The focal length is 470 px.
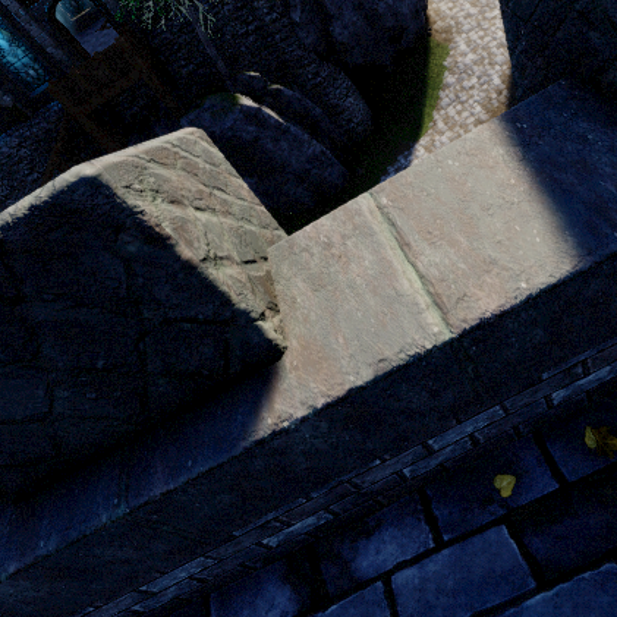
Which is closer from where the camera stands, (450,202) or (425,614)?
(450,202)

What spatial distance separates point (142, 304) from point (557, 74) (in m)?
2.07

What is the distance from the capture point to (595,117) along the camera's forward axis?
174 centimetres

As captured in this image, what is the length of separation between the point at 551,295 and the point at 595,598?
1.24m

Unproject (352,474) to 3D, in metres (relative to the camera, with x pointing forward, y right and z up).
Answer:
(2.10, 0.20, -0.70)

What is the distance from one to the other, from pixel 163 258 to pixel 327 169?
753 inches

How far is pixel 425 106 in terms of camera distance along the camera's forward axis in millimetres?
19789

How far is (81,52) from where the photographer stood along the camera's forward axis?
18996 millimetres

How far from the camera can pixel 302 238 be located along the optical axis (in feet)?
7.26

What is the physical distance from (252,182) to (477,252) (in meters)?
18.9

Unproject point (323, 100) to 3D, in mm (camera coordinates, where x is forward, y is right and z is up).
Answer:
(20561, 705, 9558)

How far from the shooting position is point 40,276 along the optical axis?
1.36 meters

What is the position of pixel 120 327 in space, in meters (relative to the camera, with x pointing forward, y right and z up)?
(1.57, -0.59, -0.05)

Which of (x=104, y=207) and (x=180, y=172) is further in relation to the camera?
(x=180, y=172)

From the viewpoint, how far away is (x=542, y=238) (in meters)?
1.57

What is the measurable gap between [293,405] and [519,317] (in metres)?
0.84

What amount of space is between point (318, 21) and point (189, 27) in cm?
531

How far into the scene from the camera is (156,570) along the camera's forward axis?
2.27 metres

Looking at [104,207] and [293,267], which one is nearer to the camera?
[104,207]

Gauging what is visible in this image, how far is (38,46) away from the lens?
1856 cm

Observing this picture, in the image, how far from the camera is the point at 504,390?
6.18ft

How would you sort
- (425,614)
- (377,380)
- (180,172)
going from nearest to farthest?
(377,380) < (180,172) < (425,614)

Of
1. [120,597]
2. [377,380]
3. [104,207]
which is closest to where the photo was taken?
[104,207]
